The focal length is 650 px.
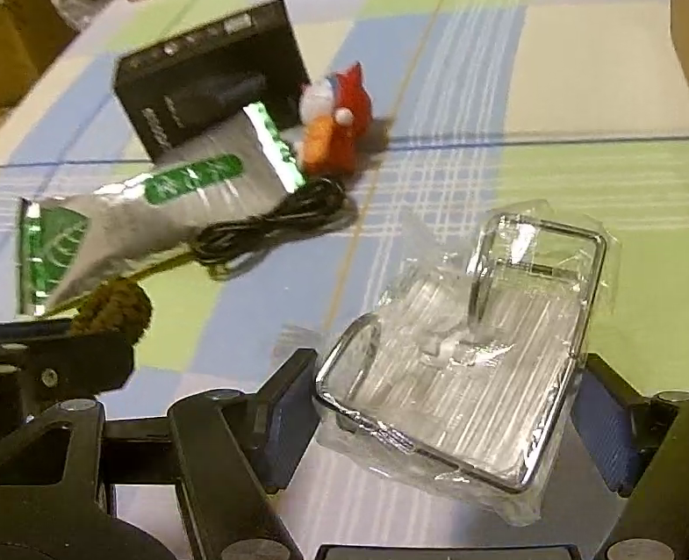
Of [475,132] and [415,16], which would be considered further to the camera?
[415,16]

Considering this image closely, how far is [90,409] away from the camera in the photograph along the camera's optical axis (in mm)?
93

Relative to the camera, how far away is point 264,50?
0.41 metres

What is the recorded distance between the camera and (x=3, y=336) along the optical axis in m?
0.19

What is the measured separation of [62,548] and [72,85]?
636 mm

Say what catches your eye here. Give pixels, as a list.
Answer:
- plastic-wrapped metal wire rack [474, 348]
- hair tie [111, 308]

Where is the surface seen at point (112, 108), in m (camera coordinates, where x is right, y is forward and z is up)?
(-0.211, 0.551, 0.147)

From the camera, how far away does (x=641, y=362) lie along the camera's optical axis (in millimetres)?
267

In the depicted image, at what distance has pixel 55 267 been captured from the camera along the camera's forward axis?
0.39m

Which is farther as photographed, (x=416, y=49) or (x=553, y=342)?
(x=416, y=49)

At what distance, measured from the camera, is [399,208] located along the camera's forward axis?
1.226 feet

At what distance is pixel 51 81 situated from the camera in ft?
2.07

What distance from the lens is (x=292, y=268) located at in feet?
1.20

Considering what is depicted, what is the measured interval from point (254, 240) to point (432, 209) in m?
0.10

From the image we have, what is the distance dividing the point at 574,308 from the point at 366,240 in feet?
0.78

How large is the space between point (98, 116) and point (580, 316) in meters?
0.52

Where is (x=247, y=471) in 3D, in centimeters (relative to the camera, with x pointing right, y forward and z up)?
(-1.3, 8.1, -2.4)
